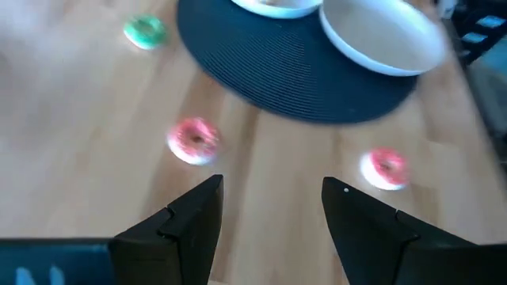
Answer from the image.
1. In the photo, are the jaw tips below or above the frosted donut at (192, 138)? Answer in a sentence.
In the photo, the jaw tips are below the frosted donut at (192, 138).
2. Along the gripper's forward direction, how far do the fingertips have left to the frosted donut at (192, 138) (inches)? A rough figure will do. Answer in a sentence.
Along where the gripper points, the separation between its tips and the frosted donut at (192, 138) is 6 in.
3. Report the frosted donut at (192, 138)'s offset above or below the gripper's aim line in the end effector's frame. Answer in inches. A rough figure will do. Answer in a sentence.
In the end effector's frame, the vertical correction needed to align with the frosted donut at (192, 138) is 1 in down.
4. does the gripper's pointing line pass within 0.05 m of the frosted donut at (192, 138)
no
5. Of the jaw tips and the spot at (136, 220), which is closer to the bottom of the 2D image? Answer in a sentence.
The spot at (136, 220) is closer to the bottom edge than the jaw tips.
